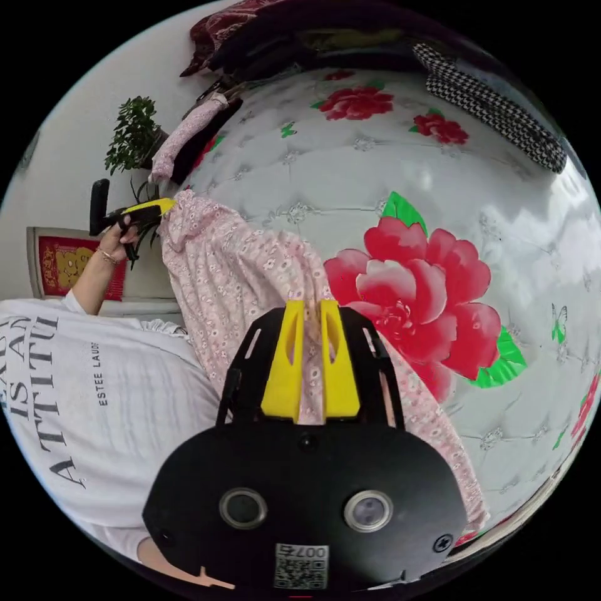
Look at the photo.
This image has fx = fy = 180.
what is distance of the spot at pixel <361, 280> to the camera
(in meters)
Answer: approx. 0.164 m
how far away is the spot at pixel <419, 338> from the spot at pixel <359, 282>
(in meters)
Answer: approx. 0.076 m
Range to the spot at pixel <419, 338>, in meters?
Answer: approx. 0.133 m
